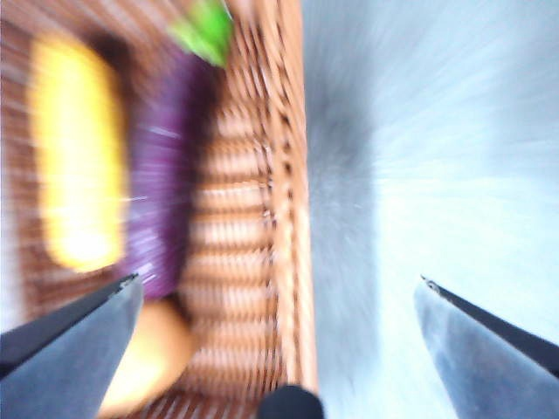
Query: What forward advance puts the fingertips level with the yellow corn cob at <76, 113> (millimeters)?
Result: 108 millimeters
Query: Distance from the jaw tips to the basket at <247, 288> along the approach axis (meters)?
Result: 0.094 meters
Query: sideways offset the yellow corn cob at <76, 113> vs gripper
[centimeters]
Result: left by 11.5 centimeters
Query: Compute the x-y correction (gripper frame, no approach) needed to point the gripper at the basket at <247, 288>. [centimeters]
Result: left by 2.4 centimeters, down by 6.2 centimeters
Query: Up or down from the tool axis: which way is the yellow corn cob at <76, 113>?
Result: up
